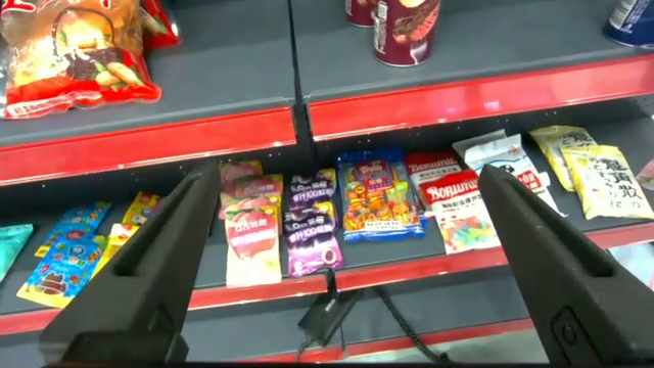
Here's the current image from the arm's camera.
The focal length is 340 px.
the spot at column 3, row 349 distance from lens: 0.858 metres
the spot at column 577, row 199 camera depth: 0.716 metres
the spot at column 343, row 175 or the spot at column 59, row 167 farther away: the spot at column 343, row 175
